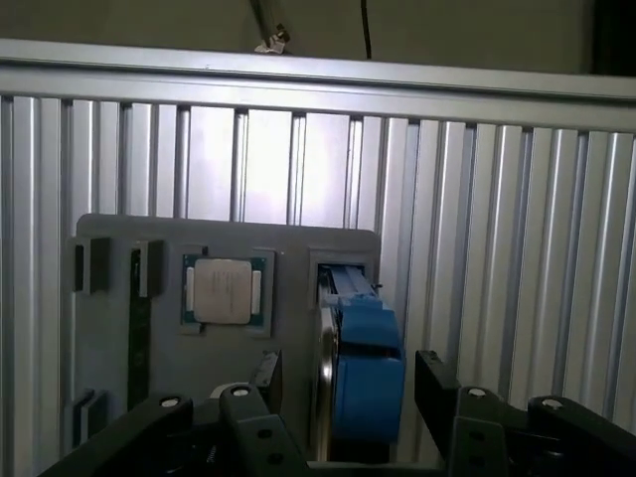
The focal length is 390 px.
The distance between the lens and the chip located at (x=223, y=290) is 0.25 m.
The distance between the lens and point (x=463, y=42) is 0.99 m.
The distance between the lens and point (x=85, y=273) is 0.24 m.
The distance between the lens and the disk located at (x=365, y=371) is 0.12 m.
The distance between the lens and point (x=476, y=76) is 0.26 m.
The distance between the lens and point (x=37, y=31) is 0.95 m.
